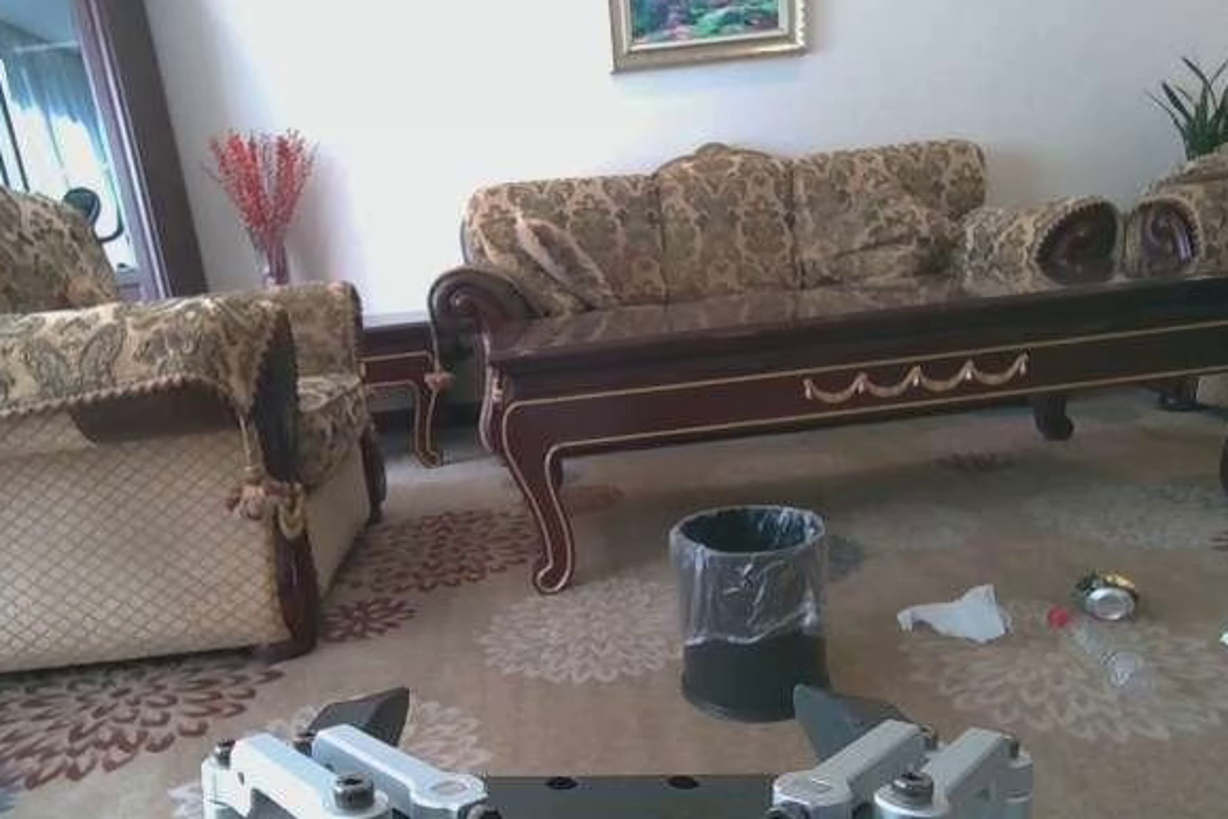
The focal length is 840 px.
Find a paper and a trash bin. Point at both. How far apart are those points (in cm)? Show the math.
Paper: at (974, 618), depth ≈ 138.8 cm
Trash bin: at (749, 563), depth ≈ 114.7 cm
Difference across the image ≈ 44.4 cm
Depth difference = 138.8 - 114.7 = 24.1 cm
Total distance = sqrt(difference across the image^2 + depth difference^2) = sqrt(44.4^2 + 24.1^2) = 50.5 cm
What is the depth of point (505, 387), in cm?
158.5
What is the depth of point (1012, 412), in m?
2.760
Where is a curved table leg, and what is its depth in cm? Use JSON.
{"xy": [1055, 425], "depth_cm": 245.5}
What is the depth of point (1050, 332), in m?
1.653
